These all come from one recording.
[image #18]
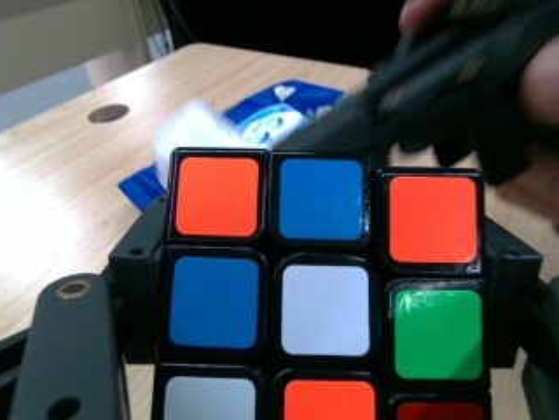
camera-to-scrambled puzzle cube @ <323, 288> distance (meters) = 0.074
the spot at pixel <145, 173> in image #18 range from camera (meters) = 0.282
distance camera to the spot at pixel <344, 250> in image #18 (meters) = 0.076
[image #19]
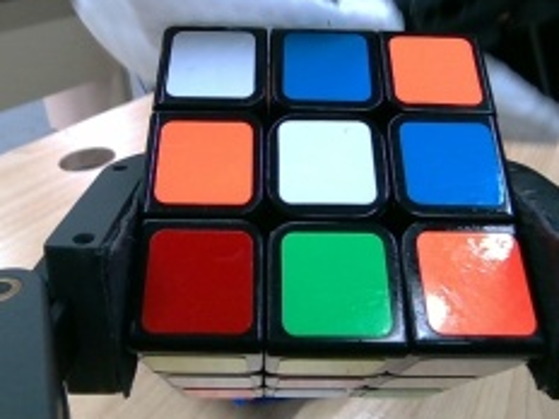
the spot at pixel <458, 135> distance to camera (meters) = 0.092
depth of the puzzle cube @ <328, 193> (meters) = 0.086
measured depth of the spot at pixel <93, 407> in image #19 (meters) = 0.231
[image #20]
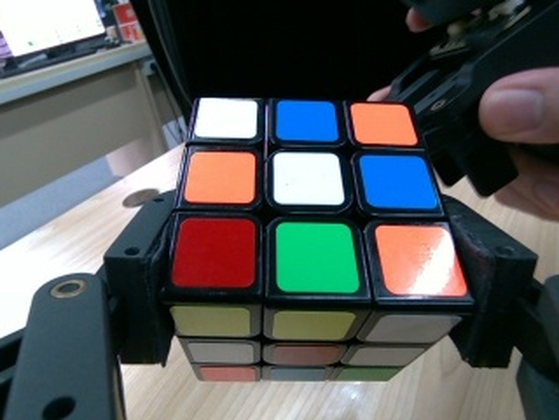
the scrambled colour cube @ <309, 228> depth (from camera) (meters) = 0.080
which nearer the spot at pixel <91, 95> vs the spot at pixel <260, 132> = spot at pixel <260, 132>
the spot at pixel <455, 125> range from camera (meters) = 0.147
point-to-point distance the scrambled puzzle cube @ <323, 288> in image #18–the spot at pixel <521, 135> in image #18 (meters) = 0.101
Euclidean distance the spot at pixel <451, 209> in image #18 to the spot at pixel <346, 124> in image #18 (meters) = 0.078
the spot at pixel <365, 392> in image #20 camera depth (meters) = 0.216
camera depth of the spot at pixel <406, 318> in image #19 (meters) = 0.078
